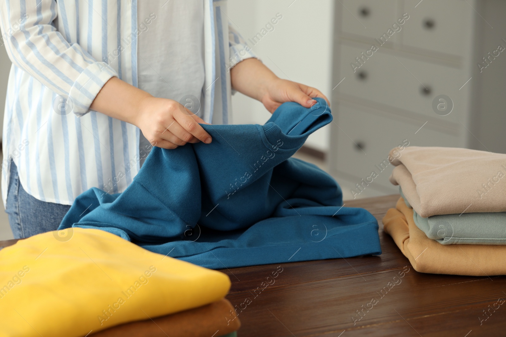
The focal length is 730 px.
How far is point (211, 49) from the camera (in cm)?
137.4
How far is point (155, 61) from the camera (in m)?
1.339
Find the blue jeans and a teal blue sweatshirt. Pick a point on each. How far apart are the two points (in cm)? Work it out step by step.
Blue jeans: at (30, 210), depth ≈ 133.2 cm
Teal blue sweatshirt: at (236, 199), depth ≈ 115.7 cm
Gap across the image ≈ 38.1 cm
Depth gap = 133.2 - 115.7 = 17.5 cm
Distance = √(gap across the image² + depth gap²) = √(38.1² + 17.5²) = 41.9 cm
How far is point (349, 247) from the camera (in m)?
1.131
